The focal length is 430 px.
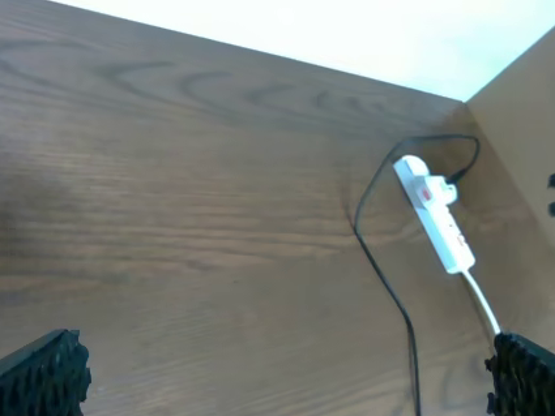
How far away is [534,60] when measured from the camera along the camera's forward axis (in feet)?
2.987

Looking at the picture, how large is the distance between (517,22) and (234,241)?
77.3 cm

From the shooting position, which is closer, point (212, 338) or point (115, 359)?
point (115, 359)

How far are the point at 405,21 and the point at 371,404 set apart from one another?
0.621 meters

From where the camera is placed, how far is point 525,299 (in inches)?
29.22

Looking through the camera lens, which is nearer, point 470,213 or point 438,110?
point 470,213

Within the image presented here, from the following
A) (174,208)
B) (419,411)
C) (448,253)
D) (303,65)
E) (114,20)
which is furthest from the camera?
(303,65)

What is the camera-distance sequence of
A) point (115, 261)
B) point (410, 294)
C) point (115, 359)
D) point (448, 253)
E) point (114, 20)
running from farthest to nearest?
1. point (448, 253)
2. point (410, 294)
3. point (114, 20)
4. point (115, 261)
5. point (115, 359)

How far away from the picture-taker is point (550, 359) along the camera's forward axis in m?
0.077

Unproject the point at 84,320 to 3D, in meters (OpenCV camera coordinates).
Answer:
(-0.156, 0.091, 0.349)

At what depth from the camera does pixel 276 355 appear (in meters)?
0.425

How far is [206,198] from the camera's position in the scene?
47.6 cm

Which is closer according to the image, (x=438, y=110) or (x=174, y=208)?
(x=174, y=208)

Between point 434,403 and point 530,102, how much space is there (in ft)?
2.416

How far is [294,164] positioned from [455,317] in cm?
32.4

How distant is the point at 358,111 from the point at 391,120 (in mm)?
87

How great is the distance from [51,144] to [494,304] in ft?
2.186

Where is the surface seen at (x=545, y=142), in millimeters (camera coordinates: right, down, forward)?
(586, -143, 893)

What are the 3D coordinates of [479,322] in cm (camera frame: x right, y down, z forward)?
(31.1, 17.6, 63.4)

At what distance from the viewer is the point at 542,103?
0.897m

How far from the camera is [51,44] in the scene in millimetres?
465

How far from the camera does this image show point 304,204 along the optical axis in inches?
21.91

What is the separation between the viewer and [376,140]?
73.8 cm
